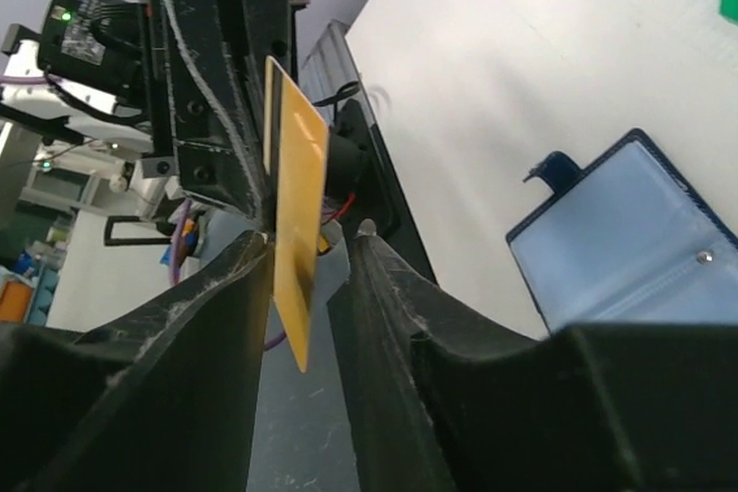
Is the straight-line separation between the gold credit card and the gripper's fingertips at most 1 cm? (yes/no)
No

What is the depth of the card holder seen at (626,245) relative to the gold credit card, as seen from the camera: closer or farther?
farther

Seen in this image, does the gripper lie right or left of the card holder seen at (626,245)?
left

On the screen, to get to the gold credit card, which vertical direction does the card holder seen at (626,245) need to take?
up

